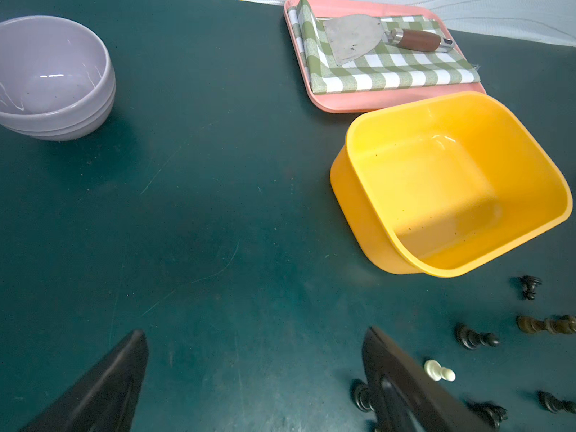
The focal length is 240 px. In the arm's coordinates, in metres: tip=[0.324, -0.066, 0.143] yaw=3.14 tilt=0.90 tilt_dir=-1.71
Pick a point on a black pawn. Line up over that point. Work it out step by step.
Black pawn: at (529, 281)
Where the gripper would land: (229, 336)
Error right in the image ≈ 0.337 m
Error up in the image ≈ 0.050 m
Image right, in the arm's axes = (cos(yaw), sin(yaw)) = (cos(3.14), sin(3.14)) = (-1.000, 0.002)
Image up, in the arm's axes = (-sin(yaw), cos(yaw)) = (-0.002, -1.000)
Move = error right * image right + error up * image up = 0.337 * (-1.000, 0.002) + 0.050 * (-0.002, -1.000) = (-0.337, -0.049) m
New position = tip + move = (0.324, -0.066) + (-0.337, -0.049) = (-0.013, -0.115) m
Distance to move = sqrt((-0.337)^2 + (-0.049)^2) = 0.341 m
Already lined up (within 0.02 m)? 0.341 >= 0.02, so no
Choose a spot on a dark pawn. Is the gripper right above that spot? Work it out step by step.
Dark pawn: at (469, 338)
Where the gripper would land: (229, 336)
Error right in the image ≈ 0.237 m
Error up in the image ≈ -0.004 m
Image right, in the arm's axes = (cos(yaw), sin(yaw)) = (cos(3.14), sin(3.14)) = (-1.000, 0.002)
Image up, in the arm's axes = (-sin(yaw), cos(yaw)) = (-0.002, -1.000)
Move = error right * image right + error up * image up = 0.237 * (-1.000, 0.002) + (-0.004) * (-0.002, -1.000) = (-0.237, 0.004) m
New position = tip + move = (0.324, -0.066) + (-0.237, 0.004) = (0.087, -0.062) m
Distance to move = sqrt((-0.237)^2 + 0.004^2) = 0.237 m
Lined up (within 0.02 m)? 0.237 >= 0.02, so no
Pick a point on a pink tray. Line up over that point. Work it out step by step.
Pink tray: at (361, 101)
Where the gripper would land: (229, 336)
Error right in the image ≈ 0.172 m
Error up in the image ≈ 0.274 m
Image right, in the arm's axes = (cos(yaw), sin(yaw)) = (cos(3.14), sin(3.14)) = (-1.000, 0.002)
Image up, in the arm's axes = (-sin(yaw), cos(yaw)) = (-0.002, -1.000)
Move = error right * image right + error up * image up = 0.172 * (-1.000, 0.002) + 0.274 * (-0.002, -1.000) = (-0.173, -0.274) m
New position = tip + move = (0.324, -0.066) + (-0.173, -0.274) = (0.151, -0.340) m
Distance to move = sqrt((-0.173)^2 + (-0.274)^2) = 0.324 m
Already lined up (within 0.02 m)? 0.324 >= 0.02, so no
